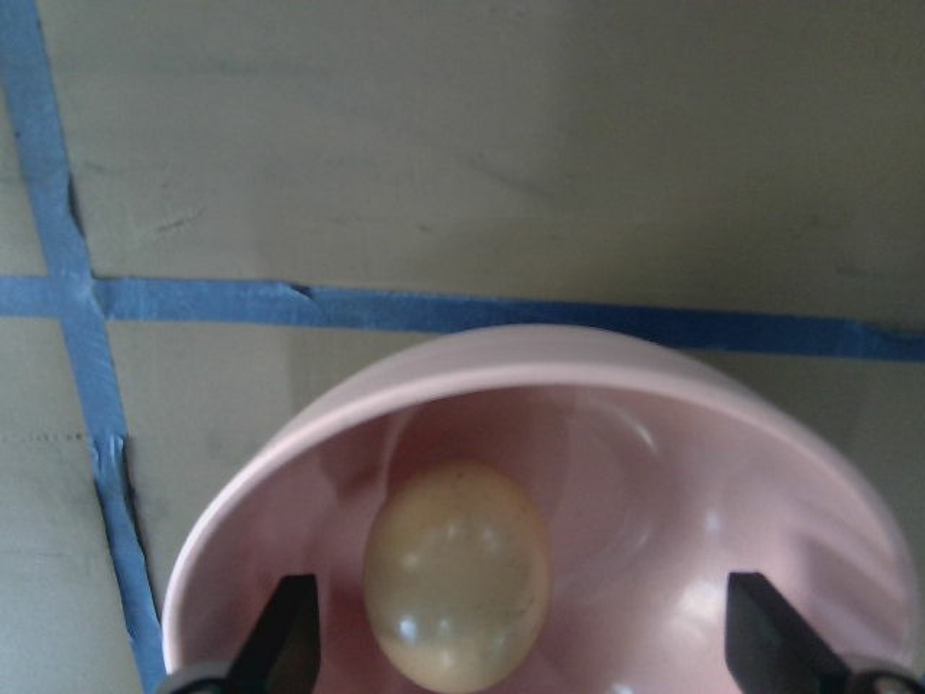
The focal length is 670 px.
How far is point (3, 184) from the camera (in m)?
0.14
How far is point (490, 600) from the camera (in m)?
0.14
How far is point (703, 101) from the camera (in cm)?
12.9
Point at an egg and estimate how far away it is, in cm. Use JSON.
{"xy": [457, 564], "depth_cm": 14.0}
